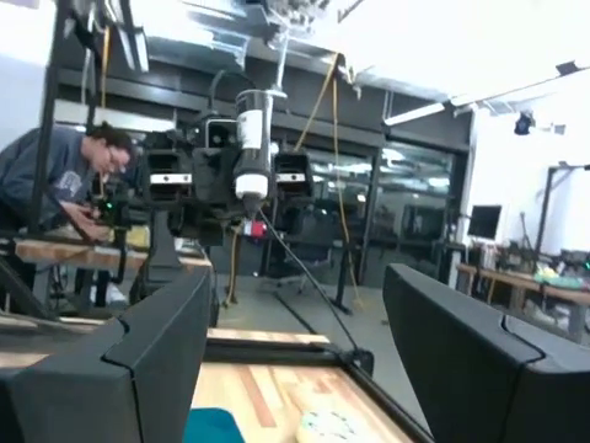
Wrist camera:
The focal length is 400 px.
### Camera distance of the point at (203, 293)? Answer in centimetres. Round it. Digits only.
9

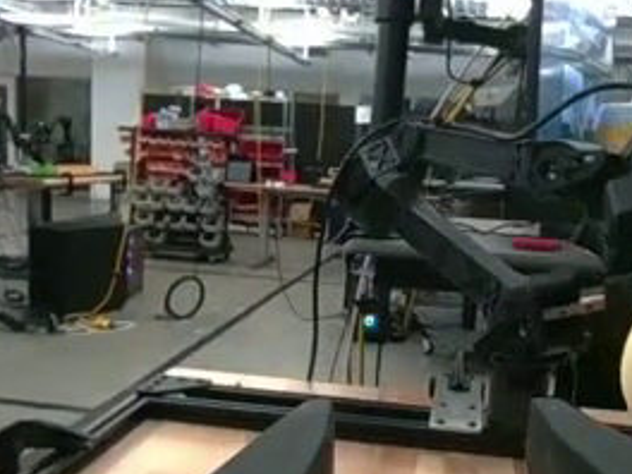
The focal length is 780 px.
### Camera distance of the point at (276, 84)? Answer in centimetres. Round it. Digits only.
560

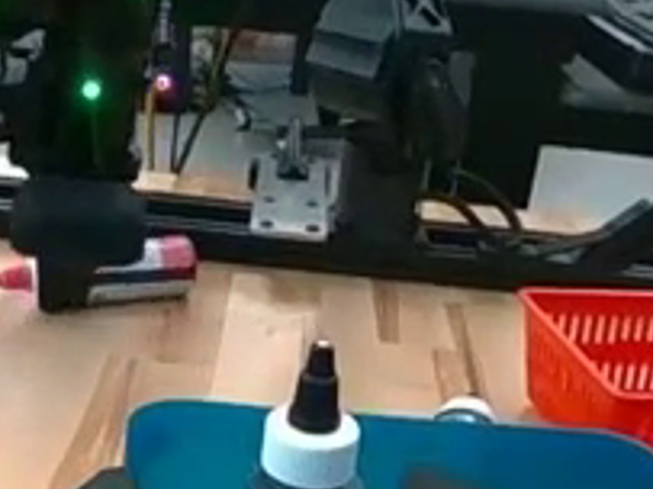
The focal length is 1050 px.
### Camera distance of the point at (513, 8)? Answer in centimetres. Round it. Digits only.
98

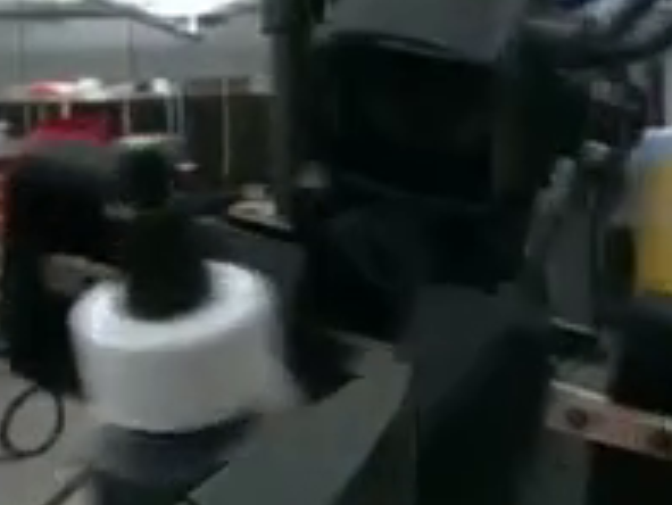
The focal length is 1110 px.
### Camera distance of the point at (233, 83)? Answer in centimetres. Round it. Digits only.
525

